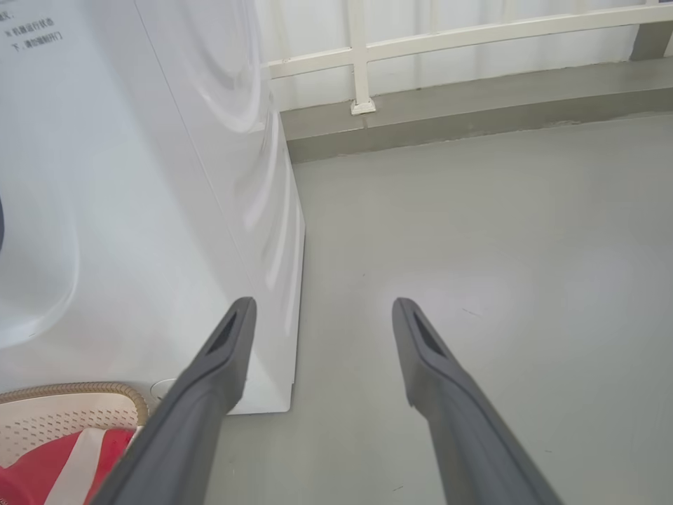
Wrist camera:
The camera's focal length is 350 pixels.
Question: Determine whether the pale railing at [495, 35] is positioned at a distance of less than 41 cm from the camera. (Y/N)
Answer: N

Question: Which one is less deep in the scene, the surface at [170, 344] or the surface at [371, 170]?
Answer: the surface at [170, 344]

Question: What's nearer the camera in this picture, the surface at [348, 297] or the surface at [103, 403]?
Answer: the surface at [103, 403]

Question: Quick check: how far is the surface at [650, 419] from the pale railing at [495, 35]? Give it in cm. No need to be exact.
Answer: 98 cm

Question: What distance is there between the surface at [103, 403] and the surface at [348, 297]? Give it in cm. No need to be exact.
Answer: 39 cm

Question: How far does the camera sit from the surface at [650, 419]? Give it in cm. No need to be exact.
Answer: 40 cm

Question: nearer the camera? the surface at [141, 83] or the surface at [268, 397]
Answer: the surface at [141, 83]

